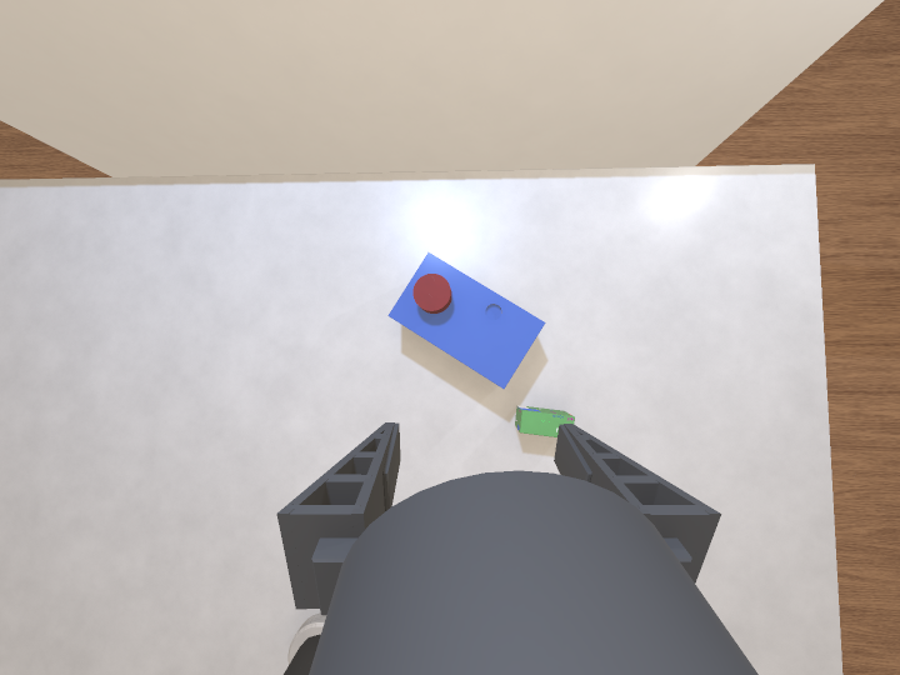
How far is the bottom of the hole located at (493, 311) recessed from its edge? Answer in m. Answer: 0.005
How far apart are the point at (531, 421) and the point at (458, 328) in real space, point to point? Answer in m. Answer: 0.147
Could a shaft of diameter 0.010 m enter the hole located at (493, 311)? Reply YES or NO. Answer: YES.
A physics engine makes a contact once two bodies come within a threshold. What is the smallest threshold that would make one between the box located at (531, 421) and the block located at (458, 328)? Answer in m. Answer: 0.037
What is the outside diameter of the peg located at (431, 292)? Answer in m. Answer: 0.044
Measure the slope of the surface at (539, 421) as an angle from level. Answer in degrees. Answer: 0
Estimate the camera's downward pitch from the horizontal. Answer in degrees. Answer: 84
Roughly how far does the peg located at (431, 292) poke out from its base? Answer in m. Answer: 0.023
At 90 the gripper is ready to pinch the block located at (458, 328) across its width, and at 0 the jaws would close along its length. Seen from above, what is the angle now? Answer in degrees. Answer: 32
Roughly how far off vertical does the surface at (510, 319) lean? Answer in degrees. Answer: 90
